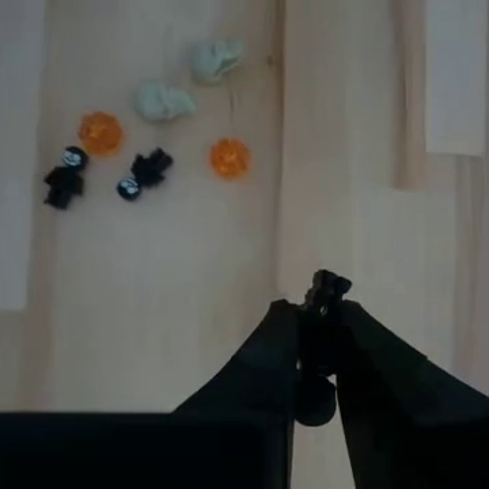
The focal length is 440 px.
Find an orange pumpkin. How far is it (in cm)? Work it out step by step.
Pixel: (231, 155)
Endpoints: (230, 139), (230, 179)
Apparent size = 179 − 139 = 40 px
Physical size ≈ 2.3 cm
Distance = focal length × physical size ÷ apparent size = 440 × 2.3 ÷ 40 = 25.3 cm
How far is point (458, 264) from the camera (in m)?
0.280
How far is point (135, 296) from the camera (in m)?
0.248
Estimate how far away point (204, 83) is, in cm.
26.2
